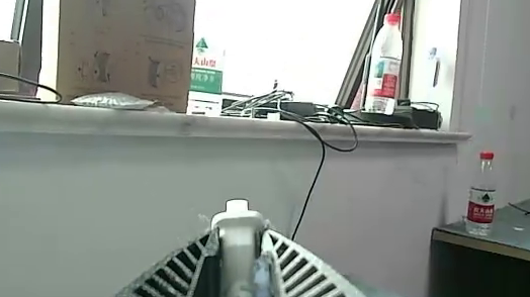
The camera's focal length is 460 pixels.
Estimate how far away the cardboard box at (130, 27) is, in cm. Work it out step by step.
Real size ≈ 18.9 cm
Edges: (43, 19), (192, 33)
Apparent size = √((192 - 43)² + (33 - 19)²) = 150 px
Depth = focal length · real size / apparent size = 460 · 18.9 / 150 = 58.0 cm
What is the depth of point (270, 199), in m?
0.744
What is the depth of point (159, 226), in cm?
59.6
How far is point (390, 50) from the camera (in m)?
1.105
